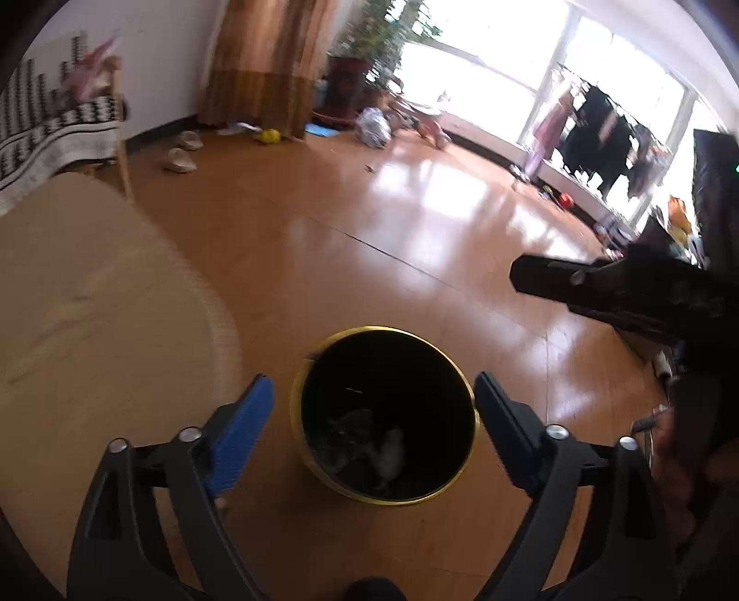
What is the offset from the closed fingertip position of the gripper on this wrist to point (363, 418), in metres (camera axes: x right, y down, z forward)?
(-0.014, 0.188, 0.375)

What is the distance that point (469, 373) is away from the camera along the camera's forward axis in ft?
2.37

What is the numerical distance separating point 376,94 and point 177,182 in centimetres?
174.7

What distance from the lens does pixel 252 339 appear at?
0.62m

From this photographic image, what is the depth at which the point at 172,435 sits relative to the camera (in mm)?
95

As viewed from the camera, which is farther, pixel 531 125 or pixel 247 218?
pixel 531 125

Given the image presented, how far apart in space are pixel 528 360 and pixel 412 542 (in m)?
0.66

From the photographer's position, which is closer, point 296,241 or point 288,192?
point 296,241

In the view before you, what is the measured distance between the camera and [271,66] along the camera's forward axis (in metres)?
1.23

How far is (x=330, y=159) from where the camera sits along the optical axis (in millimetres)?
1409

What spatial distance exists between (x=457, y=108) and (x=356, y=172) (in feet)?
6.17

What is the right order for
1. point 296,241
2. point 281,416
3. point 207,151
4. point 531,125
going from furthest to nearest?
point 531,125 → point 207,151 → point 296,241 → point 281,416

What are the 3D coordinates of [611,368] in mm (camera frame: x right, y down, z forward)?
(1104, 311, 927)

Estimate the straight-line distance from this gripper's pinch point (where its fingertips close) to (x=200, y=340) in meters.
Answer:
0.09

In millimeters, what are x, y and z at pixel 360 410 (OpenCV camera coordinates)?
(-21, 209, 514)

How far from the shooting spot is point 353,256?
90.9 centimetres

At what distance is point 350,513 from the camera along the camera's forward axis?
0.42 m

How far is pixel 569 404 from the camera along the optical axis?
28.86 inches

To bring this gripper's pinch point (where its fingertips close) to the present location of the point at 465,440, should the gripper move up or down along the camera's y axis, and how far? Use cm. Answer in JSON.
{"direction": "down", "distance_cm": 16.6}

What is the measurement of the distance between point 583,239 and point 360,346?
249.4 cm

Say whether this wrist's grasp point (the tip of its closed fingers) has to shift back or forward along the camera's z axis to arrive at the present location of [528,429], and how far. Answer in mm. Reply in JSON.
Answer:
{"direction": "back", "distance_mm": 61}

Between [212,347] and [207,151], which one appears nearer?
[212,347]

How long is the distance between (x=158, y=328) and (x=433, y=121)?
2673 millimetres

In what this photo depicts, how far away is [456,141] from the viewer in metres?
2.55

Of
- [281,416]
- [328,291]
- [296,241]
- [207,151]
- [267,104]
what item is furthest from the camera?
[267,104]

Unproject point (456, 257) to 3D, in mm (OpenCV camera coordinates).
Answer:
(335, -169, 1074)

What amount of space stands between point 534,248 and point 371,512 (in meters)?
1.49
